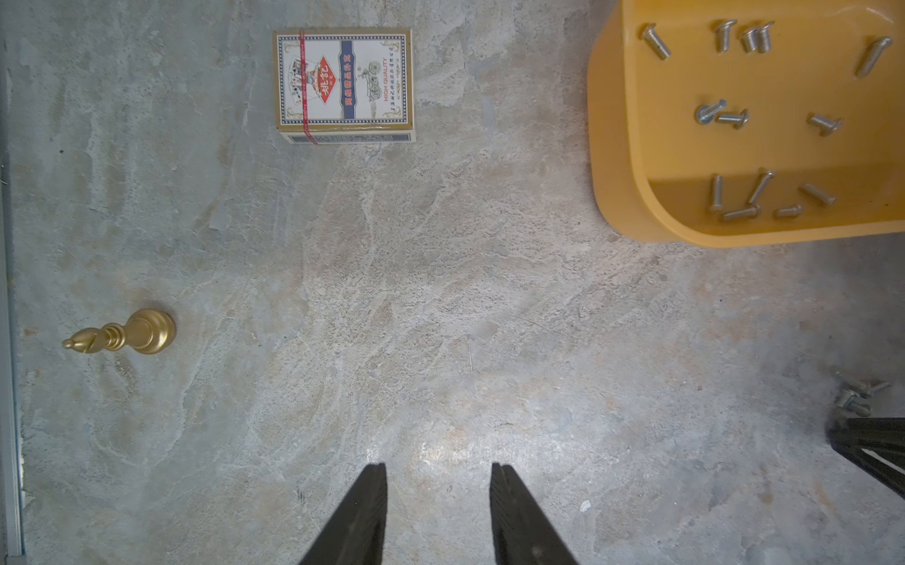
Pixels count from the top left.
(1) How far is the box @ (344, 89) in front of your fingers, counting only the gripper's forward direction (centimeters)?
Solution: 17.1 cm
(2) Compute the lateral displacement of the short screw @ (648, 34) from the center of the fingertips. (Unit: centimeters)
Solution: 13.8 cm right
(3) How far must the end effector travel sideways and vertically to aim directly at the box (centimeters)?
Solution: 6.1 cm left, 10.7 cm up
(4) Along the gripper's pointing direction, would the short screw @ (648, 34) lie beyond a 8.7 cm advance? (Y/N)
Solution: Y
